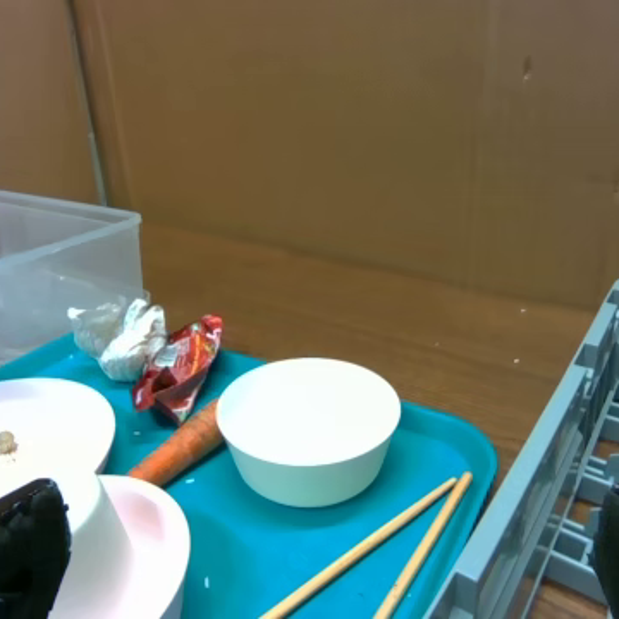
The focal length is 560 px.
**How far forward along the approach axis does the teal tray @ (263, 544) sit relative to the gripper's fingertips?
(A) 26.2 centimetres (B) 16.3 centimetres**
B

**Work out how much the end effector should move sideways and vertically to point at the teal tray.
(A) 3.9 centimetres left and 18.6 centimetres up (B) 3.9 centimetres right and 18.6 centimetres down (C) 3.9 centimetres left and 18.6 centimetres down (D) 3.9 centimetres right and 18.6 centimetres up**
C

